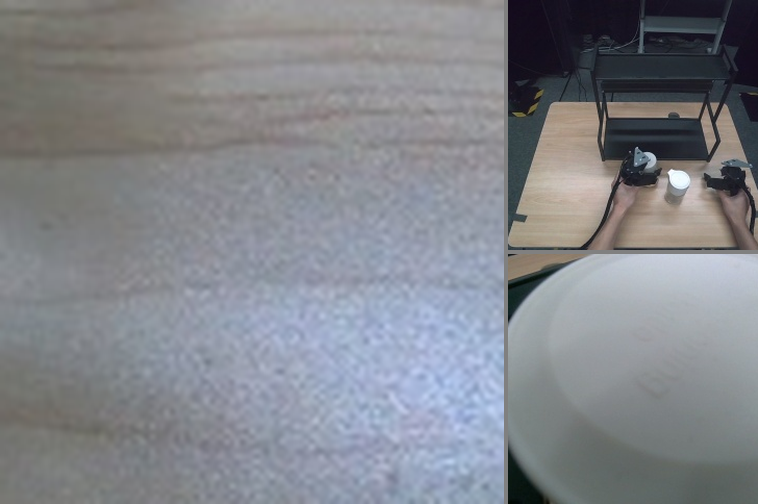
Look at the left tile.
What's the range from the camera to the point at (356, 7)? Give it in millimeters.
156
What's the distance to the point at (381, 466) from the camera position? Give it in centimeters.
13.1
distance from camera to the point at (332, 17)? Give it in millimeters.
155
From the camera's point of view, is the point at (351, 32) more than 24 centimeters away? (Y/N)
N
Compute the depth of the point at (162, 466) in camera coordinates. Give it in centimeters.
12.9
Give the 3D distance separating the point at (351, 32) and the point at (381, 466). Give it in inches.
2.4
